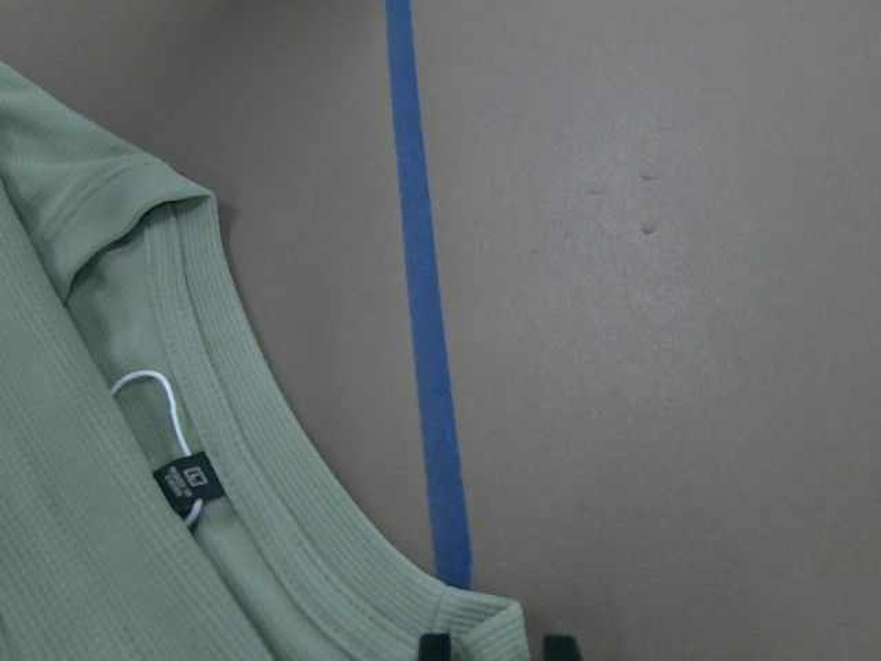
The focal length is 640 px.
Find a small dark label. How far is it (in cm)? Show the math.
Pixel: (187, 481)
Edges: (177, 460), (198, 498)
Size in the image = √((198 − 177)² + (498 − 460)²) = 43 px
Physical size ≈ 1.3 cm
Distance from the camera = focal length × physical size / size in the image = 640 × 1.3 / 43 = 19.3 cm
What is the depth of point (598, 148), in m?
0.22
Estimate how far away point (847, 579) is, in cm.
16.0
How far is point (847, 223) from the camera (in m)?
0.20
